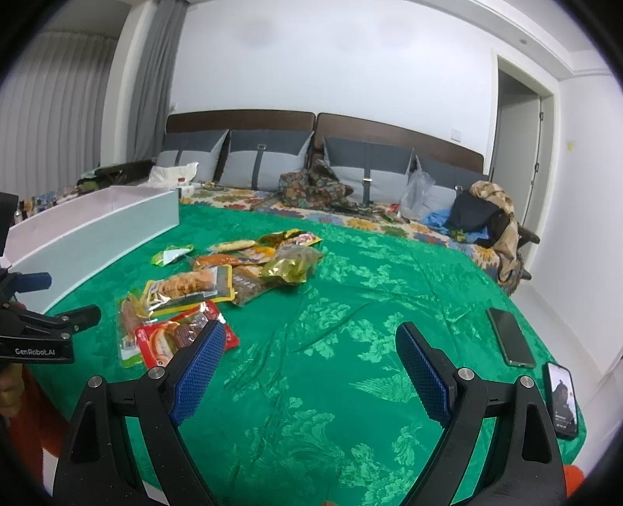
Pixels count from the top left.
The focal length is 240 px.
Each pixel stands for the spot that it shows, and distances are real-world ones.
The spot at pixel (244, 304) and the spot at pixel (350, 449) sit about 24 cm from each other.
Taking depth into account, the spot at pixel (162, 97) and the spot at pixel (235, 306) are 217 cm apart.
In camera coordinates, the spot at pixel (285, 129) has a depth of 146 cm.
Of the spot at pixel (350, 449) and the spot at pixel (245, 175), the one nearer the lens is the spot at pixel (350, 449).
Relative to the camera, the spot at pixel (244, 304) sits at a depth of 34 cm.
The distance from the camera to the spot at pixel (346, 130) is 141 cm.
The spot at pixel (235, 306) lies at roughly 33 cm from the camera.
The spot at pixel (162, 97) sits 145 cm from the camera.
